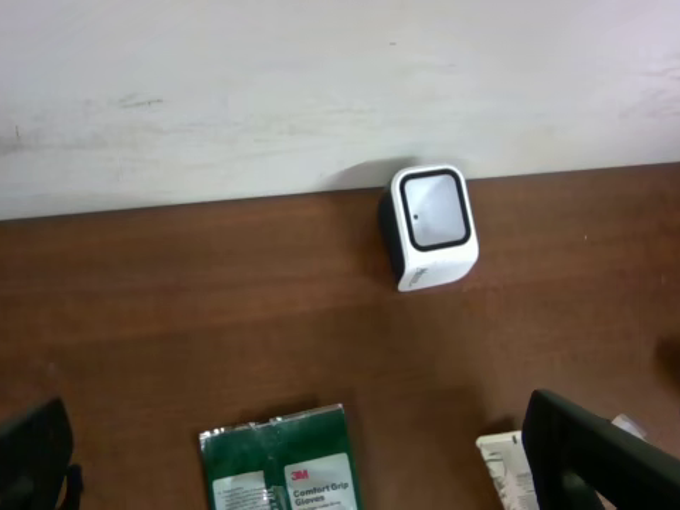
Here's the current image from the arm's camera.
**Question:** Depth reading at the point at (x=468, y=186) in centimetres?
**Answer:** 63.1

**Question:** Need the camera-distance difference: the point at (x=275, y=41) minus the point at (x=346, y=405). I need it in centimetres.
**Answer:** -13.1

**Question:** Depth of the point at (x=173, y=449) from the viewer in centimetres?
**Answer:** 43.0

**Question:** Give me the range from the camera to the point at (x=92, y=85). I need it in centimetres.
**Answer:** 34.6

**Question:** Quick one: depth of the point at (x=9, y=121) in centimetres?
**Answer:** 35.9

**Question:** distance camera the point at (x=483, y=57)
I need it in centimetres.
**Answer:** 41.9

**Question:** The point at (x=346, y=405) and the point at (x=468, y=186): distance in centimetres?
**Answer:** 33.4

